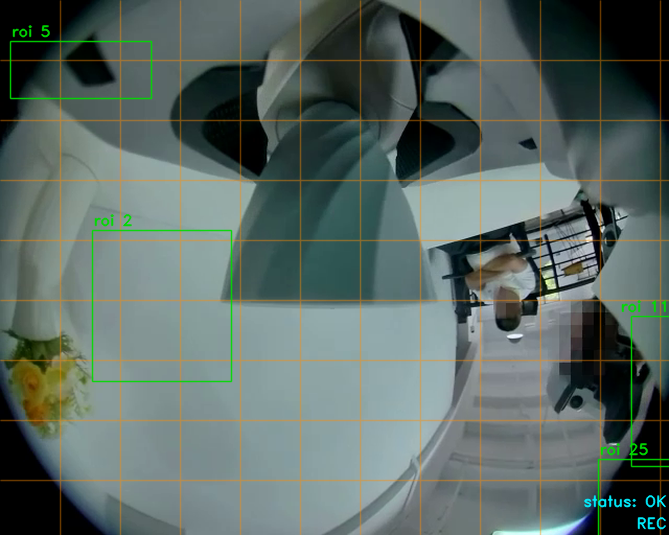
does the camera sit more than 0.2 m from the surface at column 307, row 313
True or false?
true
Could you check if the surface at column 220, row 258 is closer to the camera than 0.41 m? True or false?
true
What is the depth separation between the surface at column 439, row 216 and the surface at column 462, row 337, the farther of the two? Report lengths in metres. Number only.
3.472
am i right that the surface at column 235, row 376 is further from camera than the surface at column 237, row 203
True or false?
true
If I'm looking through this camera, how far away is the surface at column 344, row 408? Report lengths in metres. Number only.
0.394
